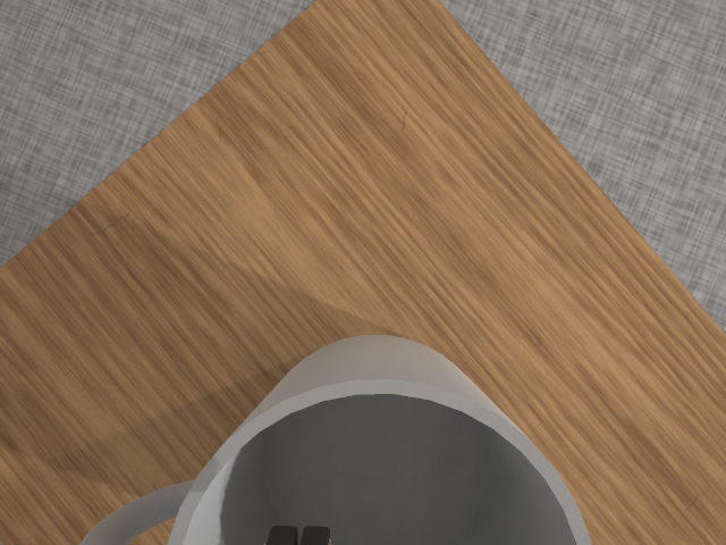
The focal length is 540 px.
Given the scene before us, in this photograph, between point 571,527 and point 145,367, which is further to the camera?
point 145,367

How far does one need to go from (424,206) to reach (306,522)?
124 mm

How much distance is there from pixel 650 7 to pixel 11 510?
304mm

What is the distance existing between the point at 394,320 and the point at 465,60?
101mm

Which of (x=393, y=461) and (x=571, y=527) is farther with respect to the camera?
(x=393, y=461)

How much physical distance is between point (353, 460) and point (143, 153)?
13.8 centimetres

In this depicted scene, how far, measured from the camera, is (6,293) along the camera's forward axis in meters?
0.205

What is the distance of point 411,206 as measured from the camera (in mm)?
203

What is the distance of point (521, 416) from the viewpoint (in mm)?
202

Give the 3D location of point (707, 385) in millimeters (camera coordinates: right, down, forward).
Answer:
(127, 42, 201)

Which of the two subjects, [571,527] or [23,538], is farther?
[23,538]

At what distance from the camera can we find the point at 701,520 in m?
0.200

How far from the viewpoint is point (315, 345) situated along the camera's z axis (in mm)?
203

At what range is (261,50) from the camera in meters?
0.205

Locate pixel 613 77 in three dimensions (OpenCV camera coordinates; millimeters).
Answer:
(94, -73, 203)

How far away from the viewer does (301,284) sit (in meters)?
0.204

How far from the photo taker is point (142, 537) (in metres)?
0.203
